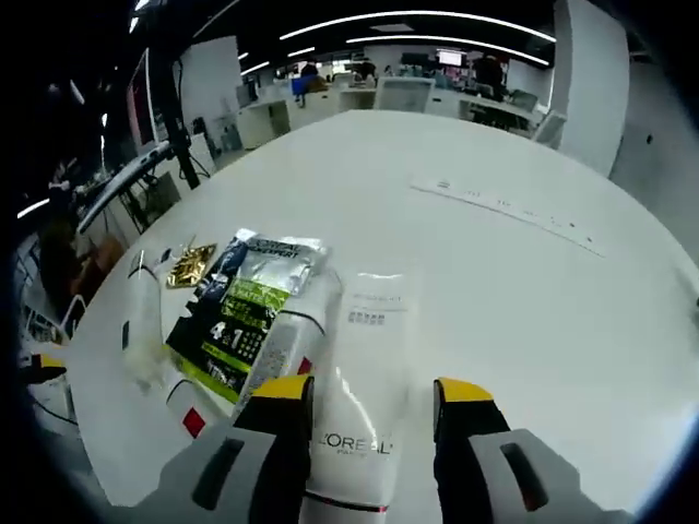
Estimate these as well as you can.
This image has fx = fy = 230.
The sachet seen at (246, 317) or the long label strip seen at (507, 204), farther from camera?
the long label strip
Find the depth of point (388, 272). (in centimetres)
19.1 centimeters
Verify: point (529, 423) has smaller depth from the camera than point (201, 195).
yes
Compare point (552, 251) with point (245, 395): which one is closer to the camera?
point (245, 395)
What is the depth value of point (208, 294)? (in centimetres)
18.1 centimeters
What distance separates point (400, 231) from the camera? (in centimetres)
22.5 centimeters
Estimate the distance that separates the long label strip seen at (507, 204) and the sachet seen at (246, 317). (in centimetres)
32.4 centimeters
